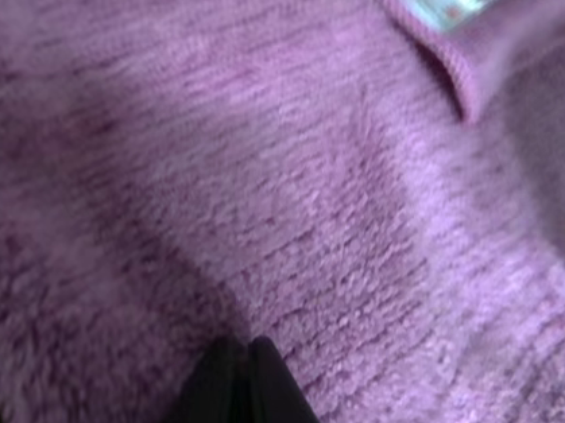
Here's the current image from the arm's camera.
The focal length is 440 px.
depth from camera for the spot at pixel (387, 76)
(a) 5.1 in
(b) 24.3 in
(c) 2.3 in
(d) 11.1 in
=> a
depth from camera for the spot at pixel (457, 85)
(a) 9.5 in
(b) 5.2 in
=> b
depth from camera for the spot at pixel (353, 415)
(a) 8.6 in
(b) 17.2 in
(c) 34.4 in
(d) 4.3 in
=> d
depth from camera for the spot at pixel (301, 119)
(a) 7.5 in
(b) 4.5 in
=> b
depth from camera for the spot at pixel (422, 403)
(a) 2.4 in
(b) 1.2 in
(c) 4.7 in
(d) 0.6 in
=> c
